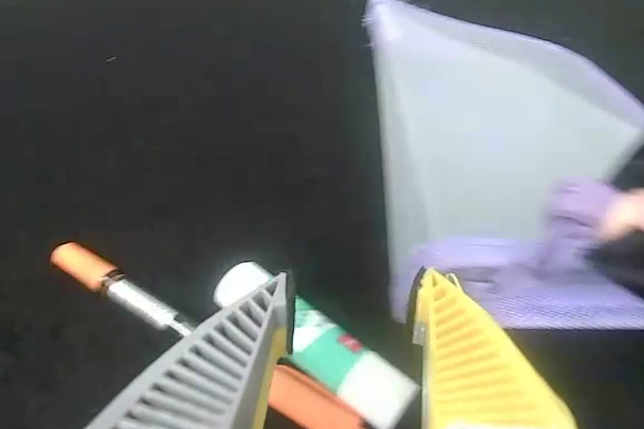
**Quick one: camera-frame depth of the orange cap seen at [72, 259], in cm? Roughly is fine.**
22 cm

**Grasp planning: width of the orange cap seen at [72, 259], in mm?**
12 mm

